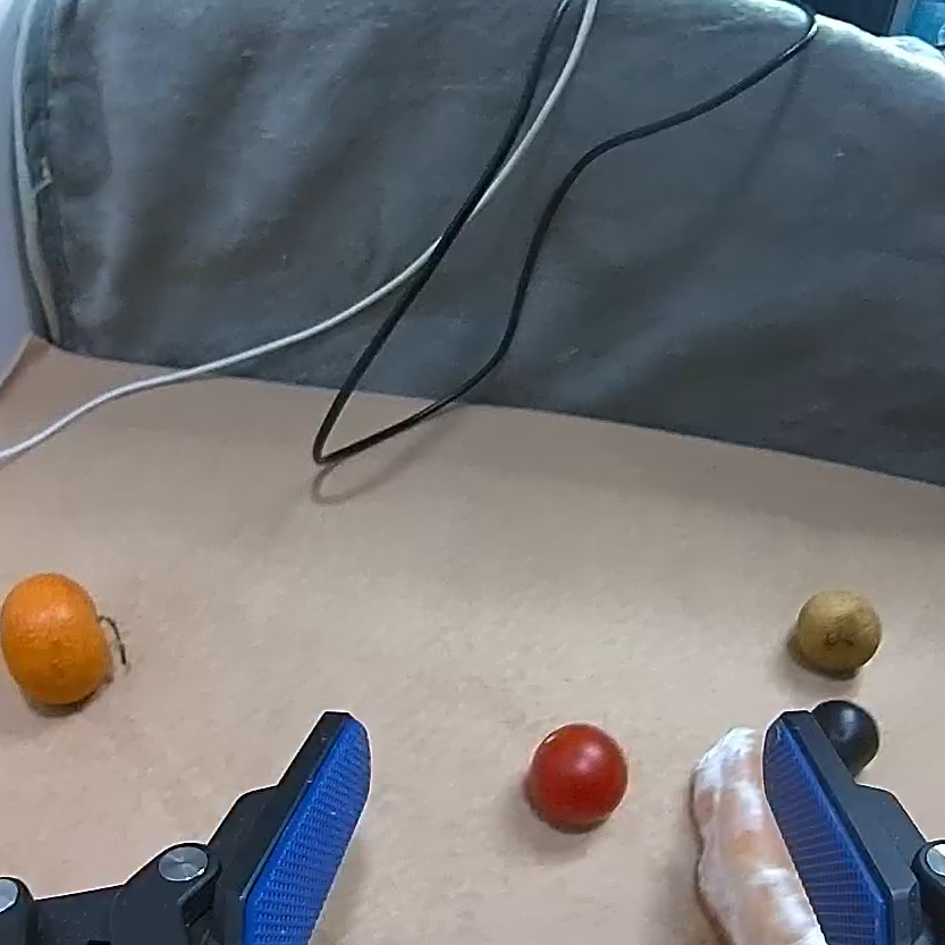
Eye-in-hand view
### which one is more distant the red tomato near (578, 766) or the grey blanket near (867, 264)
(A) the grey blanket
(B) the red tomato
A

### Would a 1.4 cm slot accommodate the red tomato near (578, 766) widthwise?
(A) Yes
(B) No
B

